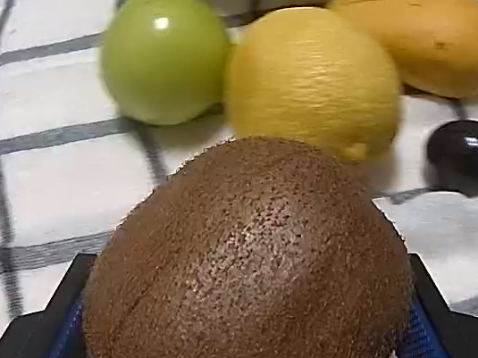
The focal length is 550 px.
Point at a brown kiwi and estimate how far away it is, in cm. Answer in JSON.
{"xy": [248, 303], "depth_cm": 7.7}
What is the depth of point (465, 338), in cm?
8.1
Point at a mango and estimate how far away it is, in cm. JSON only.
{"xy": [423, 37], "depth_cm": 19.1}
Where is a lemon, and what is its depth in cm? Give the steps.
Position in the image: (313, 81)
Edge pixels: (229, 56), (401, 112)
Span in pixels = √((401 − 229)² + (112 − 56)²) = 181 px
Actual span ≈ 5.5 cm
Depth = focal length × actual span ÷ span in pixels = 550 × 5.5 ÷ 181 = 16.7 cm
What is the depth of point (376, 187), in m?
0.18
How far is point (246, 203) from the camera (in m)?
0.09
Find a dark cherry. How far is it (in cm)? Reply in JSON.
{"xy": [465, 155], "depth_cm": 16.5}
